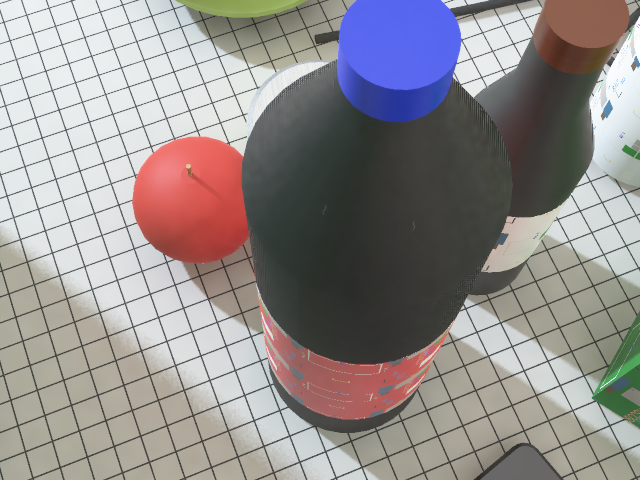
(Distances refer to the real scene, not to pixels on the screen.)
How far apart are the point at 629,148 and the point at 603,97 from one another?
0.106ft

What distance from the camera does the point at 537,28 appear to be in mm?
336

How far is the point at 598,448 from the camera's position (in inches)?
19.67

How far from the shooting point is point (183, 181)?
0.482 m

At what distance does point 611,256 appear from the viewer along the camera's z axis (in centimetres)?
54.0

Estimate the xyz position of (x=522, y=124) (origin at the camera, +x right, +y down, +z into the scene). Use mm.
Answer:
(82, -47, 375)

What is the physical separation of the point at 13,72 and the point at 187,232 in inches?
7.29

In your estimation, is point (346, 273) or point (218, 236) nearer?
point (346, 273)

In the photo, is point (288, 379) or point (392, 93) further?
point (288, 379)

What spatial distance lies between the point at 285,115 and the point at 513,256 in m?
0.229

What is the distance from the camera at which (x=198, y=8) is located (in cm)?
56.5

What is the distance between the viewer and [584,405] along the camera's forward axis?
508mm

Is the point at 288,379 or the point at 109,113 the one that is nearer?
the point at 288,379

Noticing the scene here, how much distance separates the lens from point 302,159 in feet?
0.869

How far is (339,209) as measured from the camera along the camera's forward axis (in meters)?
0.263

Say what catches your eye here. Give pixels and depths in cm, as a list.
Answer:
- bottle (371, 214): 26.1 cm

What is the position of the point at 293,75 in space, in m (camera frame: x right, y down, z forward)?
(-0.015, -0.096, 0.541)

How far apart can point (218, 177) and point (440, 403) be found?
17.2 cm
